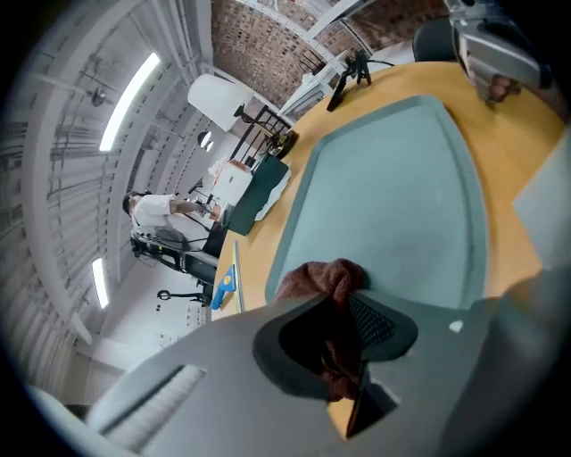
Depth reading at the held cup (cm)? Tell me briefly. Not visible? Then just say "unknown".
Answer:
unknown
Find a dark red cloth and give the pixel. Not visible? Then just say "unknown".
Answer:
(322, 278)
At what distance from the camera does the surface at (265, 106) appear (cm)? Tell me briefly.
Answer:
208 cm, roughly.
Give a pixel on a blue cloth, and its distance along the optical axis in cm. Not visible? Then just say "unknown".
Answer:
unknown
